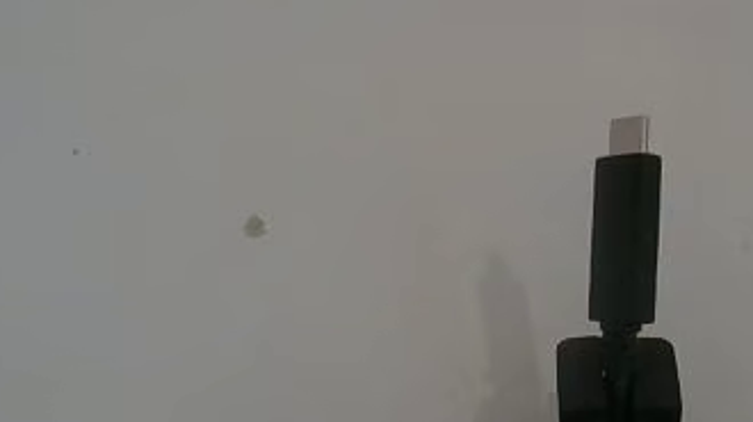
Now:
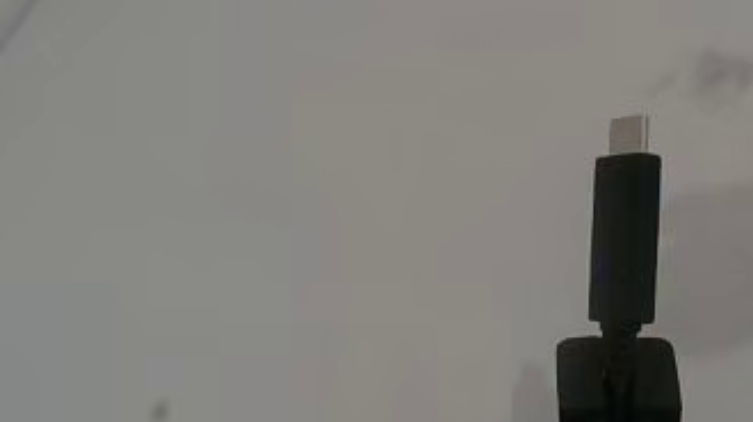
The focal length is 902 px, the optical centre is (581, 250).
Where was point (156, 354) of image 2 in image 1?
[202, 201]
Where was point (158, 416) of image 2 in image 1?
[190, 272]
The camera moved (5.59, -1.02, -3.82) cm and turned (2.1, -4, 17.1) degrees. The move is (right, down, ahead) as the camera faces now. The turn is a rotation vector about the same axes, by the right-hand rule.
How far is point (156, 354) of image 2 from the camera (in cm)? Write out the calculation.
In image 1: (202, 201)
Lens distortion: small
Corrected for the turn = (202, 201) rotated by (-2.1, 4, -17.1) degrees = (280, 336)
Shift in x = 280 - 156 = 124 px
Pixels from centre = 280 - 581 = -301 px
Depth = (focal length * move right - pixels from centre * move ahead) / shift = (902 * 5.59 - (-301) * (-3.82)) / 124 = (5042.18 - 1149.82) / 124 = 3892.36 / 124 = 31.4 cm
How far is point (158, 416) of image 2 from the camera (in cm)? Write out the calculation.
In image 1: (190, 272)
Lens distortion: small
Corrected for the turn = (190, 272) rotated by (-2.1, 4, -17.1) degrees = (288, 406)
Shift in x = 288 - 158 = 130 px
Pixels from centre = 288 - 581 = -293 px
Depth = (focal length * move right - pixels from centre * move ahead) / shift = (902 * 5.59 - (-293) * (-3.82)) / 130 = (5042.18 - 1119.26) / 130 = 3922.92 / 130 = 30.2 cm
